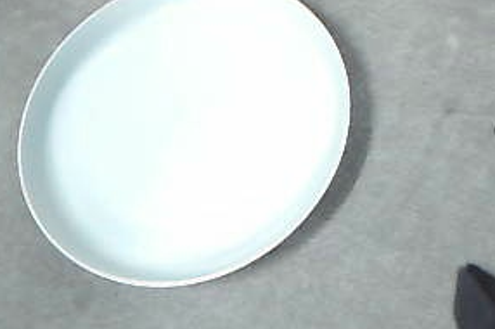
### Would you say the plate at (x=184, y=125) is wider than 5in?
Yes

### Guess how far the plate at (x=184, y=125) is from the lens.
43.1cm

